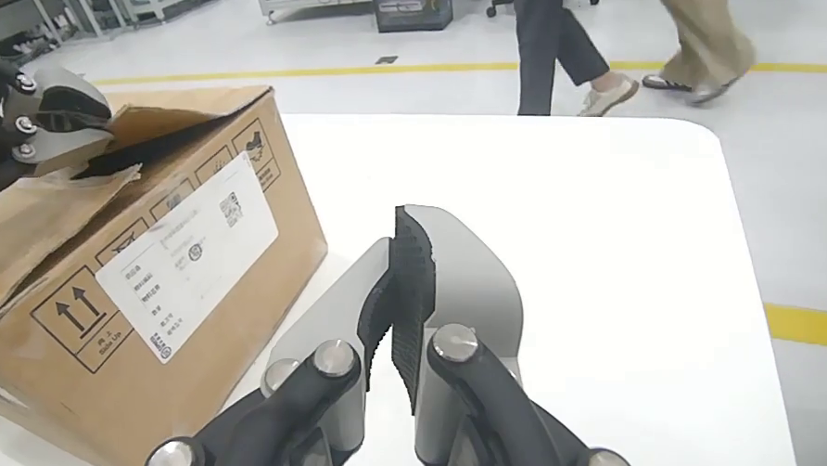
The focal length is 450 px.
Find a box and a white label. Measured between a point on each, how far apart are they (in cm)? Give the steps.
Box: pixel (106, 310), depth: about 23.1 cm
White label: pixel (180, 269), depth: about 27.2 cm
Gap in the image plane: about 2.7 cm
Depth gap = 27.2 - 23.1 = 4.1 cm
Straight-line distance = sqrt(gap in the image plane^2 + depth gap^2) = sqrt(2.7^2 + 4.1^2) = 4.9 cm
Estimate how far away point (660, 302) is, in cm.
32.9
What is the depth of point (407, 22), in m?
2.803
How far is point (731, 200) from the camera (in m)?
0.393
